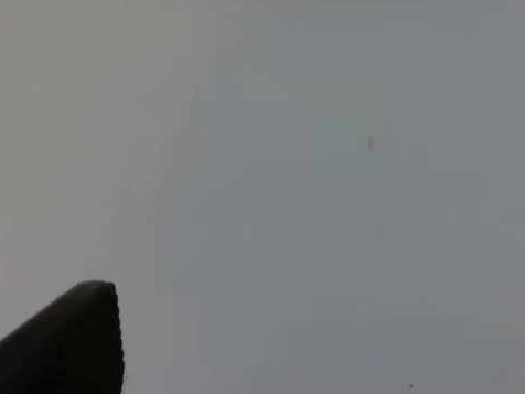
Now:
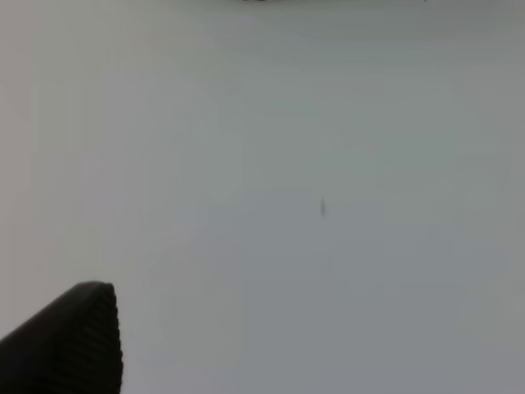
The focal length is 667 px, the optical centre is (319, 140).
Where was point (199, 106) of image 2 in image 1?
[254, 38]
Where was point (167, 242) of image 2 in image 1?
[229, 168]
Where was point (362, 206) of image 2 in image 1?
[412, 136]
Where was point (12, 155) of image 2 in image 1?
[83, 86]
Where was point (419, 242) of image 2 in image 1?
[467, 170]
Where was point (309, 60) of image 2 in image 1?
out of view
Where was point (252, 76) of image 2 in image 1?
[304, 7]
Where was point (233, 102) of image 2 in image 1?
[286, 33]
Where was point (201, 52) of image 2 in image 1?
out of view
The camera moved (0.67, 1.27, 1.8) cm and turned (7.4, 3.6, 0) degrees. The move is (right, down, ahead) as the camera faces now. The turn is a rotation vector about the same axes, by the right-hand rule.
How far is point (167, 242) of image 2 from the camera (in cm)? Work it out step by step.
Same point in image 1: (229, 168)
Lens distortion: small
Corrected for the turn = (229, 168) rotated by (-7.4, -3.6, 0) degrees = (184, 256)
Parallax in x = 184 - 167 = 17 px
Pixels from centre = 184 - 319 = -135 px
Depth = (focal length · move right - pixels from centre · move ahead) / parallax = (667 · 0.67 - (-135) · 1.8) / 17 = (446.89 - (-243)) / 17 = 689.89 / 17 = 40.6 cm
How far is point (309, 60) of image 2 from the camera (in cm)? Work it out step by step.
Same point in image 1: out of view, so can't triangulate
Depth ≈ 49.8 cm
